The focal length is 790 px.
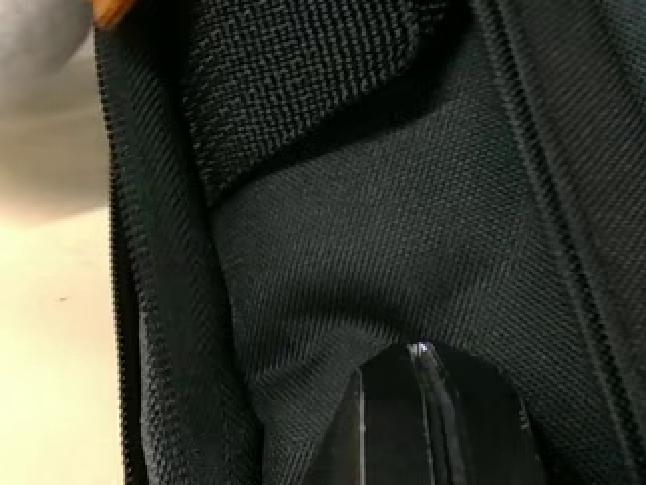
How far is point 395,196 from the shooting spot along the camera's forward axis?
10.6 cm

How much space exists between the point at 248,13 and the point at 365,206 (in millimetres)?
36

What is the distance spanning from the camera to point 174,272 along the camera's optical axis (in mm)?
113

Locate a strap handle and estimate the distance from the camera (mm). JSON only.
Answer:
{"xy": [310, 21], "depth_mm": 115}

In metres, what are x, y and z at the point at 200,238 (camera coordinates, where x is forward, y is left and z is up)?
(0.119, 0.018, 0.000)

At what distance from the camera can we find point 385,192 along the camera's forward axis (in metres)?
0.107

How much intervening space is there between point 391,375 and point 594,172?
31 millimetres

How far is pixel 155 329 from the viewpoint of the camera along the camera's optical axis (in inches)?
4.21

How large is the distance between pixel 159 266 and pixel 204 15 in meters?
0.041

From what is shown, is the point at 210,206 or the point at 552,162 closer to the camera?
the point at 552,162

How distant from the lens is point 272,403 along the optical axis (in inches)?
4.18

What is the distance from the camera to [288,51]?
0.381 feet

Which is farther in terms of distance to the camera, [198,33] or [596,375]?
[198,33]

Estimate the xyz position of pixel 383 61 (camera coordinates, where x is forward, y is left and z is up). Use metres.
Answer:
(0.108, -0.008, 0.024)

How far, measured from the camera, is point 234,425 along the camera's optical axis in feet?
0.341

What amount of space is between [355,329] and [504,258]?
0.072ft

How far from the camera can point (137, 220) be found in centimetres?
11.5

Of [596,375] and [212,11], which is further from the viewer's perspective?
[212,11]
